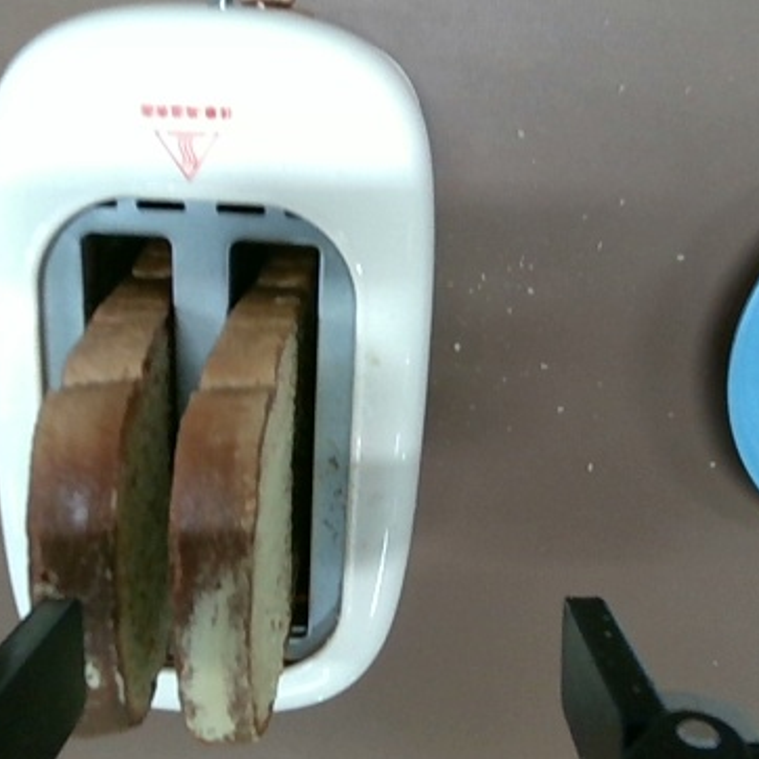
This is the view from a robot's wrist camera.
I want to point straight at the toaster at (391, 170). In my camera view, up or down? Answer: Up
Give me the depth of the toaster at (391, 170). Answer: About 220 millimetres
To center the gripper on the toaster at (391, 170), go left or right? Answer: Right
